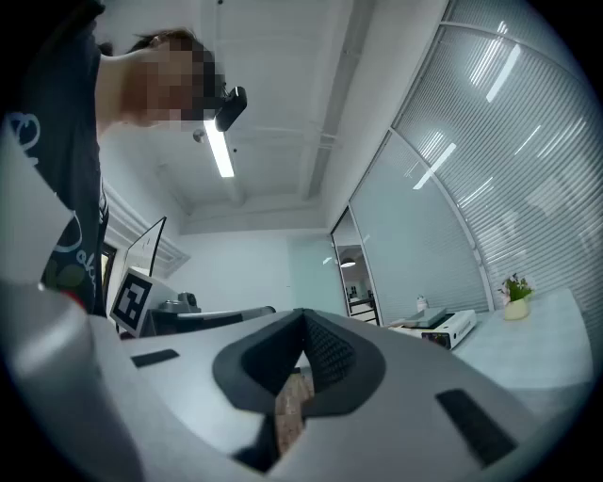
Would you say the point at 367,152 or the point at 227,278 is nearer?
the point at 367,152

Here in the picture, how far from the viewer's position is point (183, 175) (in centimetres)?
211.9

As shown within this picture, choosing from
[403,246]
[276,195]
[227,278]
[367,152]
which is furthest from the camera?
[276,195]

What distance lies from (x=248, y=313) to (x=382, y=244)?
1517 millimetres

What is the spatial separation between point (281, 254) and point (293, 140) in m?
2.032

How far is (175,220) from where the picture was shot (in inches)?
95.14

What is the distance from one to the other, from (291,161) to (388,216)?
6.859ft

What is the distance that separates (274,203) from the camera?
10.134 feet

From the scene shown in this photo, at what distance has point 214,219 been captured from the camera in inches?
109.02

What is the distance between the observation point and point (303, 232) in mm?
2832

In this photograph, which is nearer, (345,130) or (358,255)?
(345,130)

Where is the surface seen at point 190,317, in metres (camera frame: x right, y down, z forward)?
(-0.119, 0.080, 0.115)

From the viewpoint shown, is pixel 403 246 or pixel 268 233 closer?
pixel 403 246

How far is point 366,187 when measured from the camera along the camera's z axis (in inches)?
61.88

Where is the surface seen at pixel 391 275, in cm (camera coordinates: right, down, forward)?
(85.3, 33.5, 125.0)

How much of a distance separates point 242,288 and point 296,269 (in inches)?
39.32

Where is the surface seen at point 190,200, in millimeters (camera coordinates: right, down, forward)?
(-2601, -924, 2699)

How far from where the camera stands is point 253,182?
9.173 feet

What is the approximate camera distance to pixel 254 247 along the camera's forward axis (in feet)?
8.552

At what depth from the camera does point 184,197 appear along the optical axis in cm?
254.4

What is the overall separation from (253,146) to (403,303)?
9.803 ft

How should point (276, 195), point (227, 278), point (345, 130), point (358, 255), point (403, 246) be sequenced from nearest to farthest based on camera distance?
point (403, 246) → point (345, 130) → point (227, 278) → point (276, 195) → point (358, 255)

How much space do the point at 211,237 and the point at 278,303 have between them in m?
1.861
